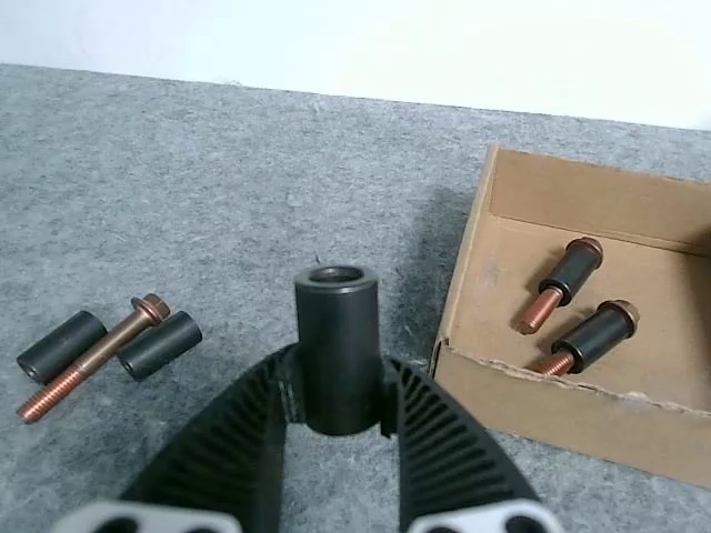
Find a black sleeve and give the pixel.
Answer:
(336, 334)

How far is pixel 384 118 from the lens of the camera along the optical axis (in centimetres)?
41.3

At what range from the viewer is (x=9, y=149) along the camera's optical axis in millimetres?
366

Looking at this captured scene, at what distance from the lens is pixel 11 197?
32.4cm

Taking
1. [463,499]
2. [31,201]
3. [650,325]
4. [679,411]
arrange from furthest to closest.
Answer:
[31,201] > [650,325] > [679,411] > [463,499]

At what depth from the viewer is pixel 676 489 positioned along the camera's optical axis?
196 millimetres

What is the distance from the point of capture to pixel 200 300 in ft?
0.862

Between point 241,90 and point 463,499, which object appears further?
point 241,90

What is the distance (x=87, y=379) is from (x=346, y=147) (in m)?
0.235

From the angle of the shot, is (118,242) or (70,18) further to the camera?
(70,18)

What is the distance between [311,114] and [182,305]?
219 mm

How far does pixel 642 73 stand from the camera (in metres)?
0.394

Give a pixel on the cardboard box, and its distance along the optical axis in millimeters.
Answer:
(556, 405), 188 millimeters

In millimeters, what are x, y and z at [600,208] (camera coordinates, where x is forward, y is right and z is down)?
(295, 136, -35)

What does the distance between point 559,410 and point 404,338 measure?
0.267ft

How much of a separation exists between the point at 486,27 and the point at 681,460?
0.326 meters

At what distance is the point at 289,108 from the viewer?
0.422 m

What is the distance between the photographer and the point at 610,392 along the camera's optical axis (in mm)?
174

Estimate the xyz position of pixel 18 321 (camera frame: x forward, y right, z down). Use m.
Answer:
(0.250, -0.174, 0.027)
